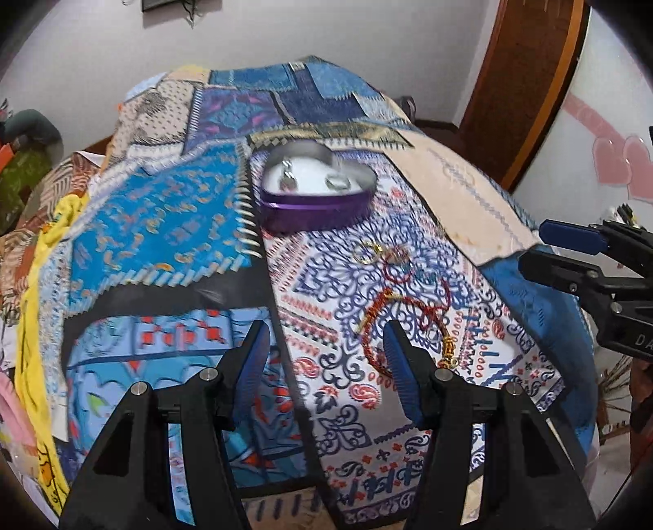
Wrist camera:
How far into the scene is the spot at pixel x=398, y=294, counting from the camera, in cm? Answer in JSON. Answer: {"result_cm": 16.7}
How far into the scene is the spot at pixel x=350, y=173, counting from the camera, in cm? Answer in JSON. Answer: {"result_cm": 21.7}
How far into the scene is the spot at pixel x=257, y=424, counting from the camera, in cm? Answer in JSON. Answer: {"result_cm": 11.4}
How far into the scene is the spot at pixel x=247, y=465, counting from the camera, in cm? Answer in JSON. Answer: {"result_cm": 9.7}
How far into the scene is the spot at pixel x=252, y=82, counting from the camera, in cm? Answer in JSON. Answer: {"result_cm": 56.3}
